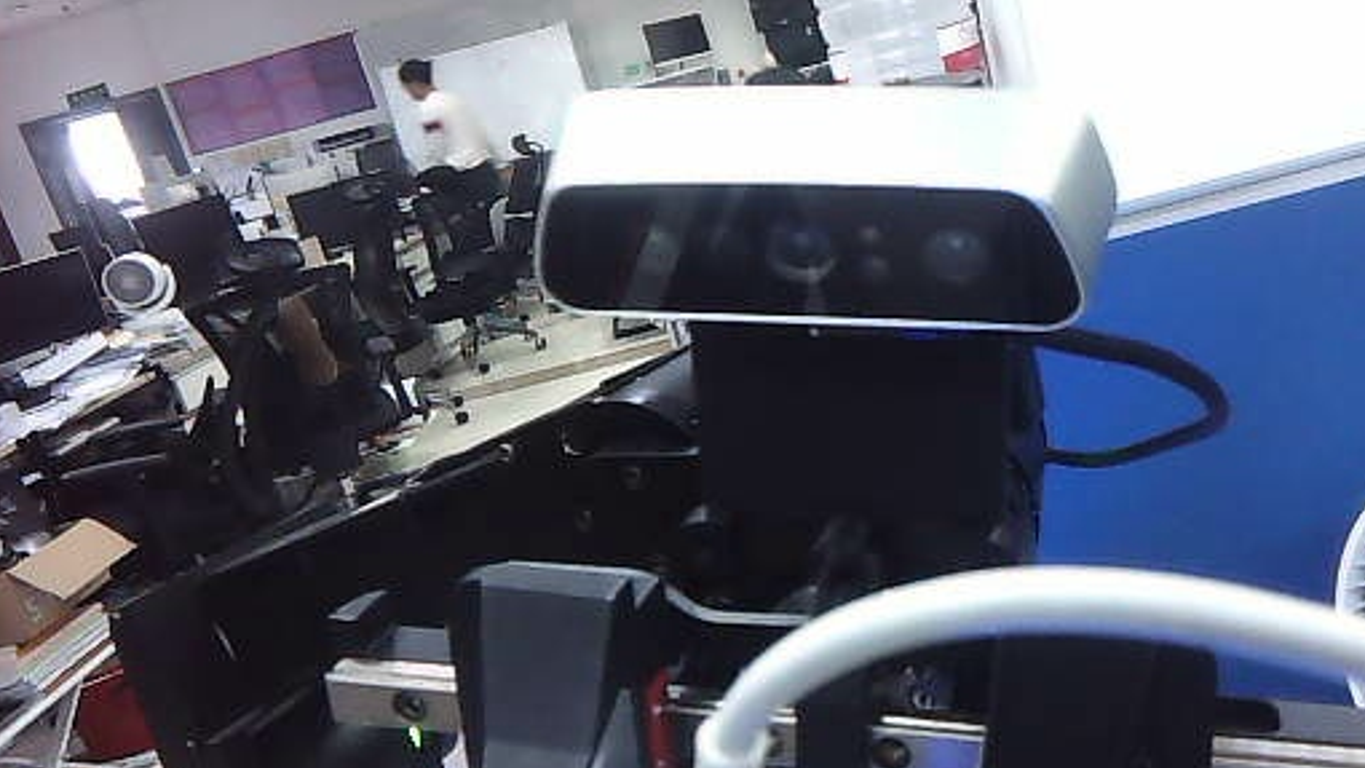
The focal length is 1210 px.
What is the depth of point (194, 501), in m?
3.35
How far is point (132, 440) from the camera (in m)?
3.35
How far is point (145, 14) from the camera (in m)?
6.03
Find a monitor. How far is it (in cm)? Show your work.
Pixel: (41, 303)
Edge pixels: (22, 265), (47, 347)
Size in the image = sqrt((47 - 22)^2 + (347 - 265)^2) = 86 px
True size ≈ 26.9 cm
Depth = focal length * true size / size in the image = 1210 * 26.9 / 86 = 378.5 cm
